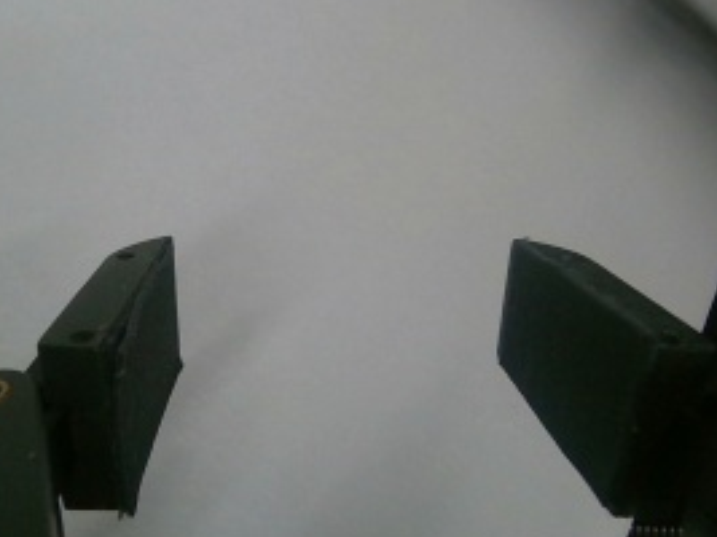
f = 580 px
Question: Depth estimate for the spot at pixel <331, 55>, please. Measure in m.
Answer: 0.218 m

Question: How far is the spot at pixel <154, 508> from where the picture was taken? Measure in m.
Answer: 0.128 m

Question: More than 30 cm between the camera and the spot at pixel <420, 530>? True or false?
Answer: False

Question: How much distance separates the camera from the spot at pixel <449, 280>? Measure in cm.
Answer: 20.0 cm

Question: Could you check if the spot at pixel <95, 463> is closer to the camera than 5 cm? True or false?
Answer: False

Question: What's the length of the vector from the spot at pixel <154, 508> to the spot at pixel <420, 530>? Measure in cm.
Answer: 7.1 cm

